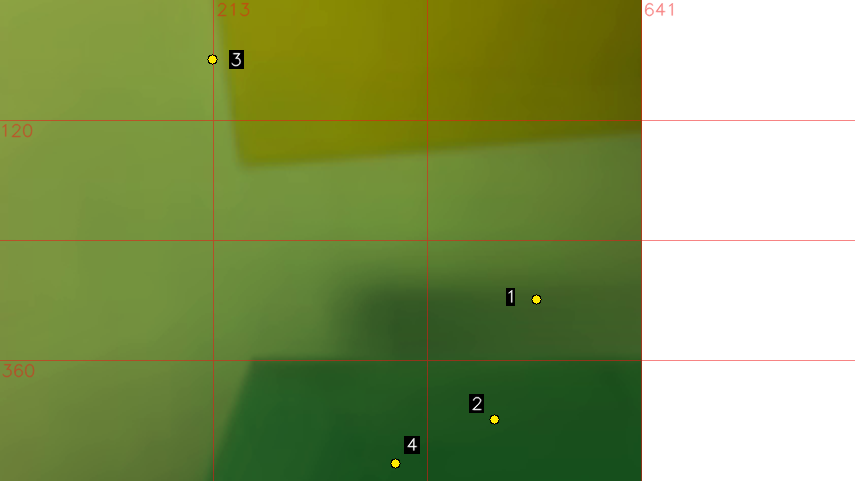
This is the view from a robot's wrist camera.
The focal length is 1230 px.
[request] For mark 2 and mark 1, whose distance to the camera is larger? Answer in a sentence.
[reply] It's mark 1.
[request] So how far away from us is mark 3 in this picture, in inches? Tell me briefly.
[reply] Roughly 6.1 in from the viewpoint.
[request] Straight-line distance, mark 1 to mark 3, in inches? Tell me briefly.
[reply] roughly 2.0 in
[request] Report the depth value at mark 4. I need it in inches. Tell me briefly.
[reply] Close to 4.6 in.
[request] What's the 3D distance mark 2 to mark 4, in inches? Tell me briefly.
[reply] Close to 0.5 in.
